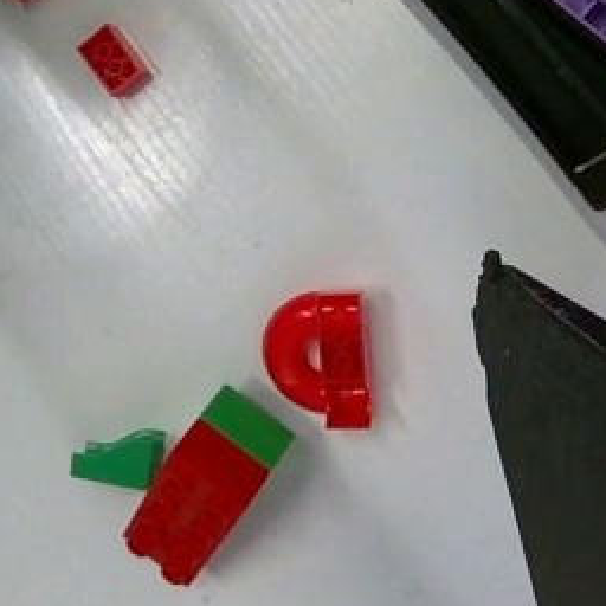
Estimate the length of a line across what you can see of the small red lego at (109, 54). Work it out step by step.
True size ≈ 2.8 cm
Opposite edges: (92, 33), (138, 90)
Size in the image = √((138 − 92)² + (90 − 33)²) = 73 px
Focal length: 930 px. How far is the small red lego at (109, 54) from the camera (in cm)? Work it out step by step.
Depth = focal length × true size ÷ size in the image = 930 × 2.8 ÷ 73 = 35.7 cm
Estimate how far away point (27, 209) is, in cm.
37.3
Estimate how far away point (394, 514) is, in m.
0.340
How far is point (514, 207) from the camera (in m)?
0.328
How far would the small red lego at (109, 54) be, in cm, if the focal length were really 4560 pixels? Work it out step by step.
Depth = focal length × true size ÷ size in the image = 4560 × 2.8 ÷ 73 = 174.9 cm
